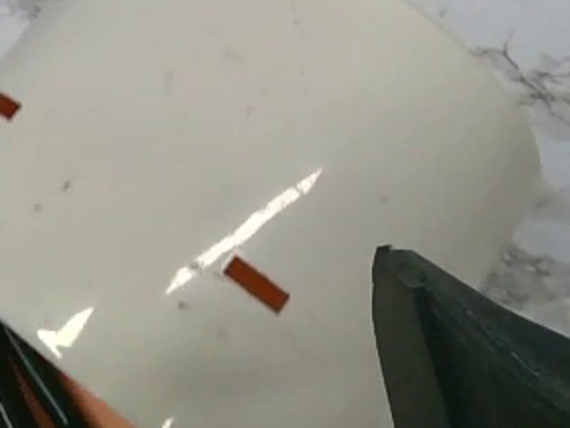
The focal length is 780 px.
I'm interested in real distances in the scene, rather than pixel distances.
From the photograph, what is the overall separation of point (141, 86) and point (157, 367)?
0.09 m

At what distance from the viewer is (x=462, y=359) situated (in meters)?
0.10

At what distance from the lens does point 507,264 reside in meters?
0.48

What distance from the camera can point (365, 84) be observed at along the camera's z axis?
10.19 inches

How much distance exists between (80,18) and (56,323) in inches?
4.58

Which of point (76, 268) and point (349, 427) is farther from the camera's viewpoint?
point (349, 427)

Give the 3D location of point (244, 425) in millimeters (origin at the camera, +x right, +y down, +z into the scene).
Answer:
(-13, 65, 244)

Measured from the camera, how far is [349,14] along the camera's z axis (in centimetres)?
26.1

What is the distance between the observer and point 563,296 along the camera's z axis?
1.543ft

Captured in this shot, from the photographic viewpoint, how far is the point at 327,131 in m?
0.26

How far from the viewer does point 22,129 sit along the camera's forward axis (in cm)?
26.4

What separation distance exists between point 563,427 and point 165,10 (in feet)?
0.73

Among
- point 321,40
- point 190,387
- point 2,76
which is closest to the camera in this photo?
point 190,387

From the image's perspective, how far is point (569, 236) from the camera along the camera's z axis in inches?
18.87

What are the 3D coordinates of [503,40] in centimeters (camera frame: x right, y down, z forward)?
(14.2, -11.4, 51.7)

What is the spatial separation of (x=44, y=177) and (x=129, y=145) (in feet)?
0.10

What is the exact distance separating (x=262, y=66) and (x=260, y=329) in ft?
0.28

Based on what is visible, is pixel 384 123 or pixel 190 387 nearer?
pixel 190 387

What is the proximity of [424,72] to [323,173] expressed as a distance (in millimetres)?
50

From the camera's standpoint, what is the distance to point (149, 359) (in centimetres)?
23.6

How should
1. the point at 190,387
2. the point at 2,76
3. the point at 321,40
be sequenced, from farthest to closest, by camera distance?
1. the point at 2,76
2. the point at 321,40
3. the point at 190,387

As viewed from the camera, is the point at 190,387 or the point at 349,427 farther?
the point at 349,427

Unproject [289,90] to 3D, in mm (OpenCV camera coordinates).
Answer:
(1, -41, 255)
